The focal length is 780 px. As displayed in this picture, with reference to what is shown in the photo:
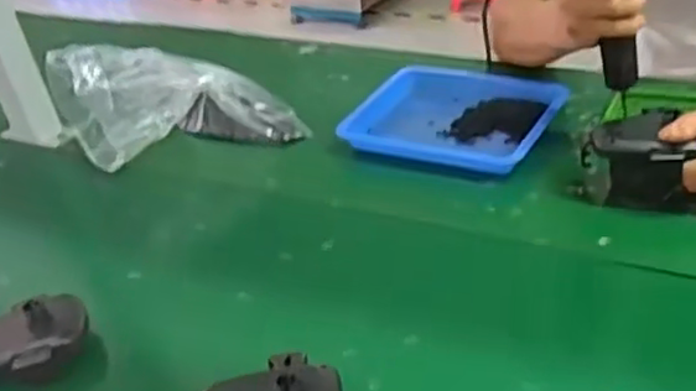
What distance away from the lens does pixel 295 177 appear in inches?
33.79

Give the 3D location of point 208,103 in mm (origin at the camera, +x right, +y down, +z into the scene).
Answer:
(-162, -108, 980)

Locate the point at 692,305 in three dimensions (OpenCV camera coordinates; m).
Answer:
(0.277, 0.087, 0.596)

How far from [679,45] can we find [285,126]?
1.732 ft

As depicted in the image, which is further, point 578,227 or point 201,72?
point 201,72

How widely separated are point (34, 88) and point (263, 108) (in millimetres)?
288

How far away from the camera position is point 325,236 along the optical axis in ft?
2.467

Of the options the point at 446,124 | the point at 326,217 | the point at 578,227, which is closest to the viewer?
the point at 578,227

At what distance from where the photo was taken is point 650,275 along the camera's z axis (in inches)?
24.98

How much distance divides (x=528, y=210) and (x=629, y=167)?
0.103 meters

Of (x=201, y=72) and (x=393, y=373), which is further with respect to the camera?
(x=201, y=72)

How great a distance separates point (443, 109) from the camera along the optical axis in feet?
3.009

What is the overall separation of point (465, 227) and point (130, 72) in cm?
43.4

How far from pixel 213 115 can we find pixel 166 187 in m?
0.117

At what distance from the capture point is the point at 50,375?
26.46 inches

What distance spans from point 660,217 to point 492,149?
0.202m

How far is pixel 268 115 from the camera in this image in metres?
0.958

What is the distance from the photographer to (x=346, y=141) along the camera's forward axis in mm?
902

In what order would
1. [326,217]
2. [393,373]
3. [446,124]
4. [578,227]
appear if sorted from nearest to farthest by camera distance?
[393,373]
[578,227]
[326,217]
[446,124]

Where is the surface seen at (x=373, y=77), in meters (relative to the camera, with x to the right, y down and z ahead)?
(0.036, -0.152, 1.038)

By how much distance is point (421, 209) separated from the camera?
762mm

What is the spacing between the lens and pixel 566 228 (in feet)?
2.305
